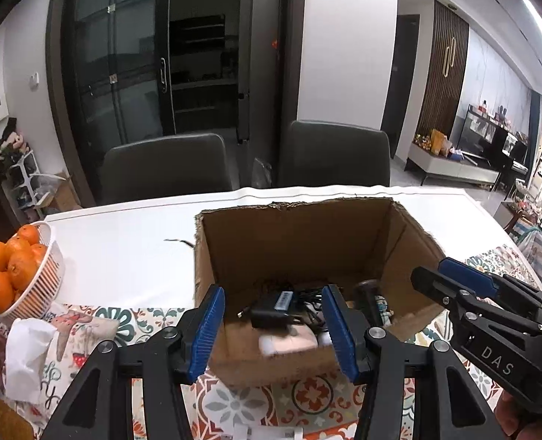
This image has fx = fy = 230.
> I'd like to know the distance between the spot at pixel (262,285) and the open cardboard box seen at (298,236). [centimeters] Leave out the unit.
10.0
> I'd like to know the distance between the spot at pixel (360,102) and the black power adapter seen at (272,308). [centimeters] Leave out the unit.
137.7
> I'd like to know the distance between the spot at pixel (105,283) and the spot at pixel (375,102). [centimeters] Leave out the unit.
155.1
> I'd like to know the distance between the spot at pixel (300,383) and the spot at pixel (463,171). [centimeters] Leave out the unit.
310.2
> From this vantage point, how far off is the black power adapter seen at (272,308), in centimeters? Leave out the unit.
22.6
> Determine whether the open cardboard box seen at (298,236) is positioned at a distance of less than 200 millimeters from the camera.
no
